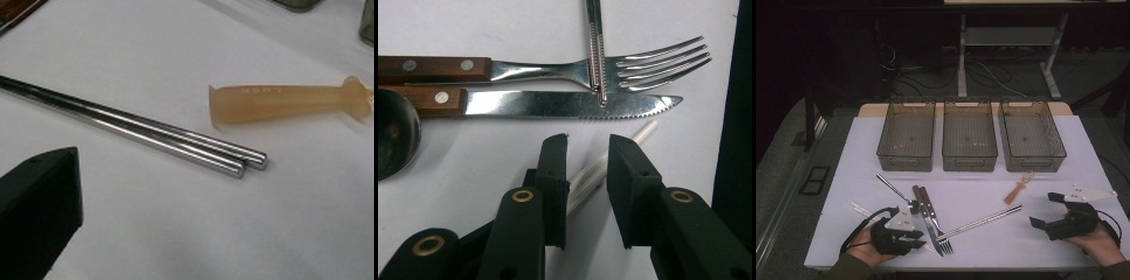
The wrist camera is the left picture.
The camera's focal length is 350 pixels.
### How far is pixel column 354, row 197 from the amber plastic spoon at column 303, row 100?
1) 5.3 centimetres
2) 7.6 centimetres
1

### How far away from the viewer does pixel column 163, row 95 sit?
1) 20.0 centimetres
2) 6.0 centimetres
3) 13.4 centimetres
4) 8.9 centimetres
1

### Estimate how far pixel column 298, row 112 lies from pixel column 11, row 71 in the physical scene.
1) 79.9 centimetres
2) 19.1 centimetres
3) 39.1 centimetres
2

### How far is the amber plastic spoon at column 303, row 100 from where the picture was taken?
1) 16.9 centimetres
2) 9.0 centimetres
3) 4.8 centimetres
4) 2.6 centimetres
1

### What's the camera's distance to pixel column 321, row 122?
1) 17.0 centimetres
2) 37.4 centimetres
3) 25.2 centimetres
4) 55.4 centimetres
1

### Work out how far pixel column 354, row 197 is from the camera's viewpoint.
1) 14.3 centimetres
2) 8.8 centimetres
1

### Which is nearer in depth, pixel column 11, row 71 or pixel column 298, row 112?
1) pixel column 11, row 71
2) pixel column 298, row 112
2

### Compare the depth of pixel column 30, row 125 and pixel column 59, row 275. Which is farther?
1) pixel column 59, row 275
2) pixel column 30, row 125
2

